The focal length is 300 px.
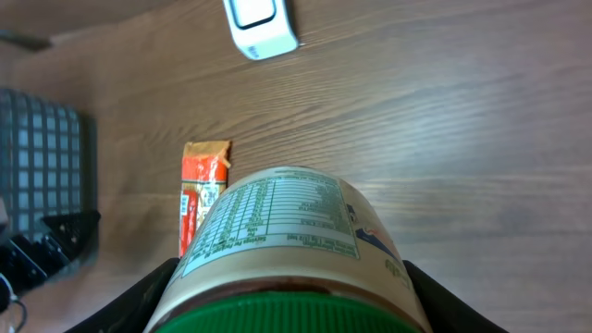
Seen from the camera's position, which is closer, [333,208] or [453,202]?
[333,208]

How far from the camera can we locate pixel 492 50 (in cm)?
37.5

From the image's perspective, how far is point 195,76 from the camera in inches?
21.92

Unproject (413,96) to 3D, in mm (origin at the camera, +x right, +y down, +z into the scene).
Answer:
(164, -94, 410)

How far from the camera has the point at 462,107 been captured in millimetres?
386

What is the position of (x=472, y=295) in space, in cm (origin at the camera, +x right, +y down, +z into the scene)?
(22.5, 16.4, 37.4)

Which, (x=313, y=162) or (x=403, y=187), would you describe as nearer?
(x=403, y=187)

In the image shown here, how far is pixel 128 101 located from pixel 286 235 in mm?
666

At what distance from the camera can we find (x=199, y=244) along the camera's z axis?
3.22 inches

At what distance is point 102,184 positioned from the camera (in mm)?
646

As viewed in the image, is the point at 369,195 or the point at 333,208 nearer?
the point at 333,208

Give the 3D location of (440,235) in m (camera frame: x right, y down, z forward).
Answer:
(0.193, 0.092, 0.391)

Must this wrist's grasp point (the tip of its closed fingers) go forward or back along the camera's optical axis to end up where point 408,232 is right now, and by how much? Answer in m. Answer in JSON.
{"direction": "forward", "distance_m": 0.311}

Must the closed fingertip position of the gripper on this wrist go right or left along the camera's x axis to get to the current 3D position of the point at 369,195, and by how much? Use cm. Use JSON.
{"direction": "right", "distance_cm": 10.9}

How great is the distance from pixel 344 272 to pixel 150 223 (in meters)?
0.61

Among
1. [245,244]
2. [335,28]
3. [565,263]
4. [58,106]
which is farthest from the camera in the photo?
[58,106]

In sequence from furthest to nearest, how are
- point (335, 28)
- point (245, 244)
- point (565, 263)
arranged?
point (335, 28) → point (565, 263) → point (245, 244)

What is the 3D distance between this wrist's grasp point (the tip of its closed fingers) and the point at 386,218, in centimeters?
35.1

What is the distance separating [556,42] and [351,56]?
0.24 m

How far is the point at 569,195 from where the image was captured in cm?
34.1

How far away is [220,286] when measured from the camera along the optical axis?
0.209ft

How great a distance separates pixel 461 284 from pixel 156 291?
413mm

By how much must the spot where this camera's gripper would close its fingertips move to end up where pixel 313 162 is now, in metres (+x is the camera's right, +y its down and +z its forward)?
(0.030, -0.039, 0.368)

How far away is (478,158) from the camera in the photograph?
0.38 m

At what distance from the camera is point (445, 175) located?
391 mm

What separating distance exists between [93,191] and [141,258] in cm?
18.6
